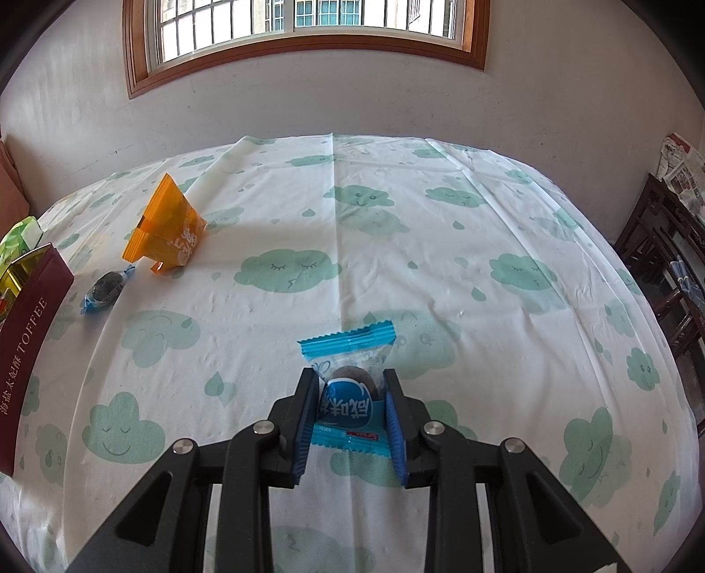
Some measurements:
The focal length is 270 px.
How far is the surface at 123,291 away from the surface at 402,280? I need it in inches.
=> 8.5 inches
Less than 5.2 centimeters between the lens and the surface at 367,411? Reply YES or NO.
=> NO
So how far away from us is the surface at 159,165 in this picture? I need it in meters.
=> 0.377 meters
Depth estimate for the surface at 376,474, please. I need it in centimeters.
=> 10.1 centimeters
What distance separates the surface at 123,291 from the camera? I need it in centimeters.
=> 16.1 centimeters
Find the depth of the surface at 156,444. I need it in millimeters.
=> 100 millimeters
